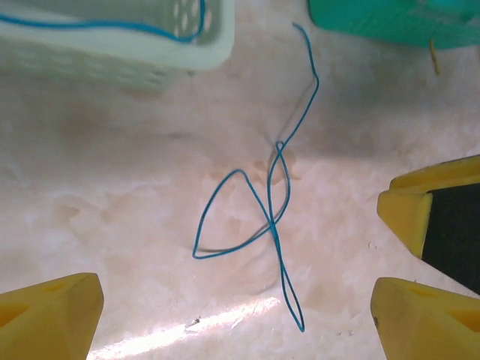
Of right or left, which half of the picture contains the part of the teal basket at (406, 22)? Format: JSON

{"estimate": "right"}

Which side edge, right or left, would the white basket at (125, 58) leave the frame through if it took the shortest horizontal path out? Format: JSON

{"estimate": "left"}

Would nudging the camera leftward bring the white basket at (125, 58) closer to the middle of the view? Format: JSON

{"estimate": "yes"}

